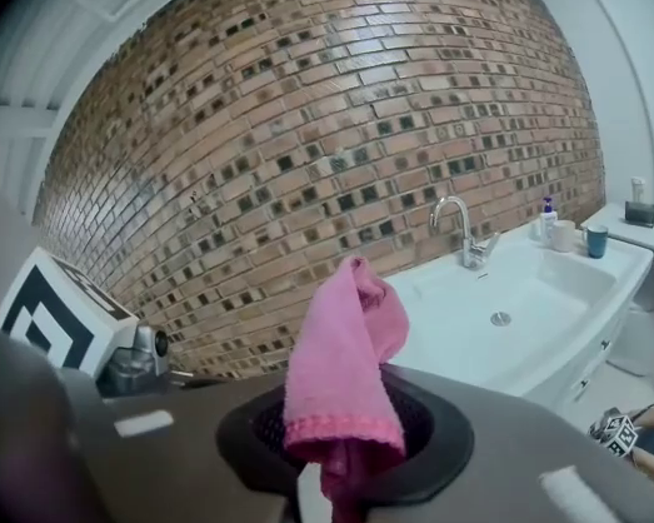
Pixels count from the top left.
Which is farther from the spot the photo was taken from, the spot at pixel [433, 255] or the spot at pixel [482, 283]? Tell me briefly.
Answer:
The spot at pixel [433, 255].
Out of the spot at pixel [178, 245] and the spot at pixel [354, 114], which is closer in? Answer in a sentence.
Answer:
The closer one is the spot at pixel [354, 114].
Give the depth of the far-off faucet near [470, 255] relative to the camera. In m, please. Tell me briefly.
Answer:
0.515 meters or so.
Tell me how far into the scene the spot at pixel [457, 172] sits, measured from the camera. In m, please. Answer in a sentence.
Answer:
The spot at pixel [457, 172] sits about 0.514 meters away.
